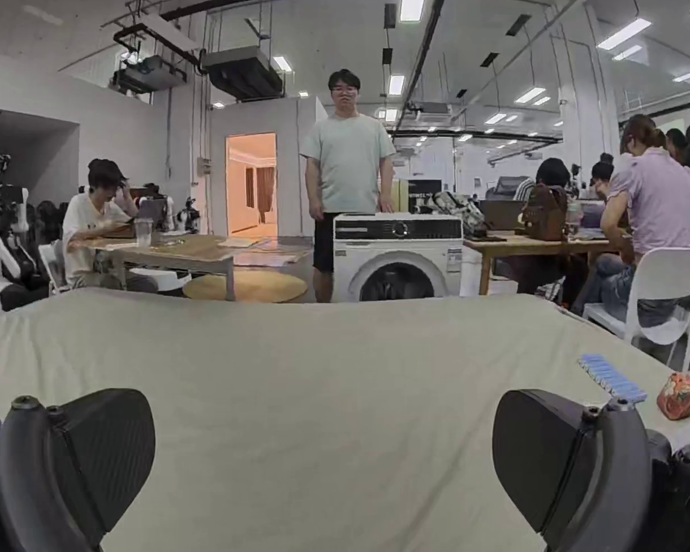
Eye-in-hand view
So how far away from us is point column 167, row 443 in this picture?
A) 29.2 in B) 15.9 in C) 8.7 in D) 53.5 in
B) 15.9 in
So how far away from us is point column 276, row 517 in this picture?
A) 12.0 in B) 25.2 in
A) 12.0 in
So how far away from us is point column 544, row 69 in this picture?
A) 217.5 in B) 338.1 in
A) 217.5 in
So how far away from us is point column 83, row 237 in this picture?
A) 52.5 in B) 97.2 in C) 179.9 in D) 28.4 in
A) 52.5 in
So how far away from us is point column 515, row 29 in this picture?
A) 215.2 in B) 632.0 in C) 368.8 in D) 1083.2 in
A) 215.2 in
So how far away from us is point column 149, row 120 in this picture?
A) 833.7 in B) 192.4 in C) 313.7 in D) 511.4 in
B) 192.4 in
